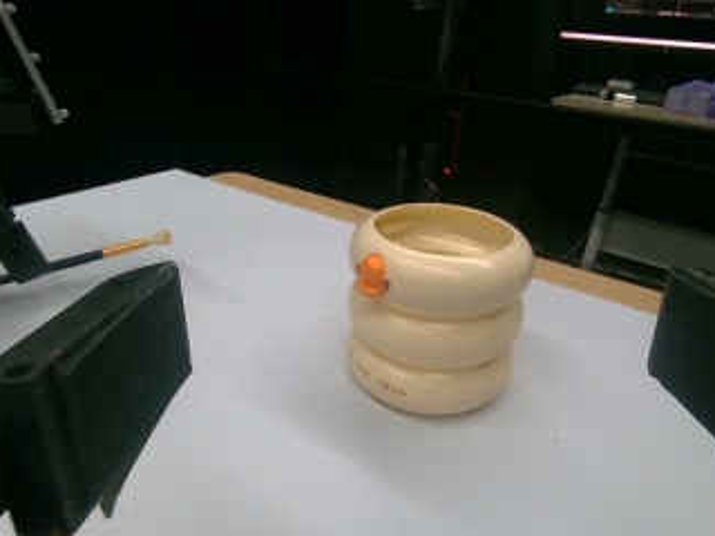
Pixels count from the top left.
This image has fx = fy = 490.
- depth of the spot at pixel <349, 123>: 148 cm
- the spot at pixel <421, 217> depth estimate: 31 cm
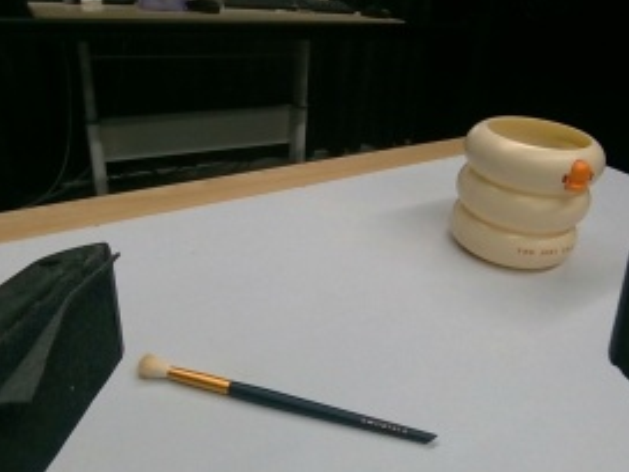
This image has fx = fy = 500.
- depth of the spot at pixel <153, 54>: 165 cm
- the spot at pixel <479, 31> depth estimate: 130 cm
